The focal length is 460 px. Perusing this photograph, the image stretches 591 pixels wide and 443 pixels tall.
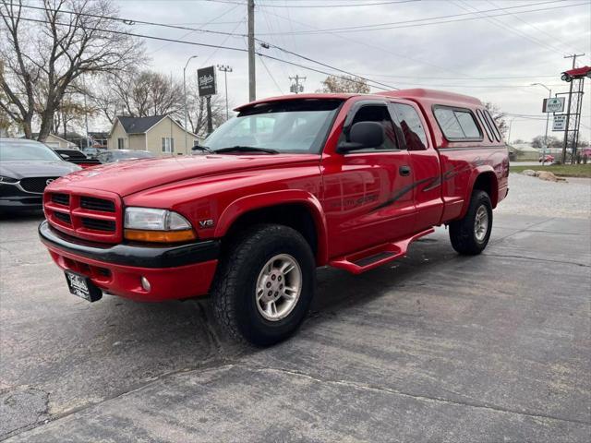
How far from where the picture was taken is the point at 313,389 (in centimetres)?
269

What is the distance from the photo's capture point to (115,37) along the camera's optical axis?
34.0 m

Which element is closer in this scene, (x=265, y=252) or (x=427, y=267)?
(x=265, y=252)

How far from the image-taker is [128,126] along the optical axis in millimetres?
54562

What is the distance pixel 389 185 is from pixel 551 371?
1.96 meters

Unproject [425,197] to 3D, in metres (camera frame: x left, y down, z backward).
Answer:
(-1.34, -0.24, -4.77)

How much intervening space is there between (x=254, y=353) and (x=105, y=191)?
1431 millimetres

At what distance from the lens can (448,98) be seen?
5.66 m

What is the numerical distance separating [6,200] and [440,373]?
786cm

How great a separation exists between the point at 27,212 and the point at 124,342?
291 inches

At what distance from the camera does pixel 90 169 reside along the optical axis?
3.59 m

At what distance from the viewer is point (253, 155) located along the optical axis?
3.55 metres

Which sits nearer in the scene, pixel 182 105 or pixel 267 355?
pixel 267 355

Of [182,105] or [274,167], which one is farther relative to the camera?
[182,105]

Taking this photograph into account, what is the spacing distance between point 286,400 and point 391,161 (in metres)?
2.43

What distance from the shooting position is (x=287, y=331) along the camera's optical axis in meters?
3.31

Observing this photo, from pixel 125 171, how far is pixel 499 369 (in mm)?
2747

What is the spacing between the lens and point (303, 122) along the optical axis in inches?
155

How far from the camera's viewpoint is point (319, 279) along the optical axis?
4.96 m

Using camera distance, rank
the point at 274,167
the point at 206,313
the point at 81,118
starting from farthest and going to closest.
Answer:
the point at 81,118, the point at 206,313, the point at 274,167

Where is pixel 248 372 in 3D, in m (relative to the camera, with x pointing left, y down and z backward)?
(0.29, 0.94, -2.89)

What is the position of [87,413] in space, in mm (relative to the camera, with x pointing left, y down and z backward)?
(1096, 1014, -2436)

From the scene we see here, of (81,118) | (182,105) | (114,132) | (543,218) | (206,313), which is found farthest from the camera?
(182,105)
